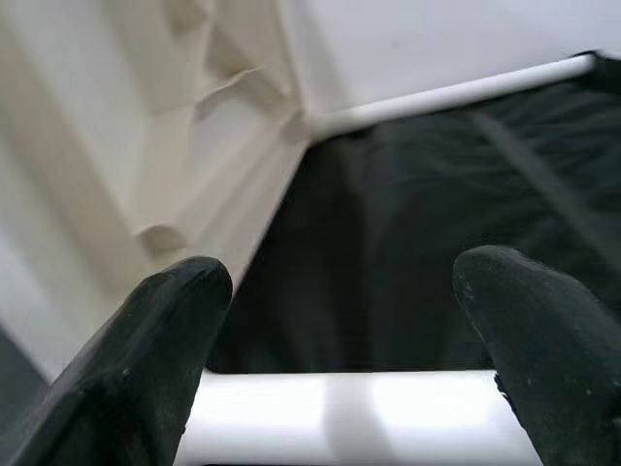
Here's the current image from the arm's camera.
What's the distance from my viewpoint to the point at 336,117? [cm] 62.1 cm.
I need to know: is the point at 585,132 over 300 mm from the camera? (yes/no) Yes.
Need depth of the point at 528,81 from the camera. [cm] 53.2 cm.
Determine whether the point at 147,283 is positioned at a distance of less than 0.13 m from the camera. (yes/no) Yes.
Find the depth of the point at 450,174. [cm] 36.5 cm.
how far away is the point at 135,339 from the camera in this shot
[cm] 6.2 cm.
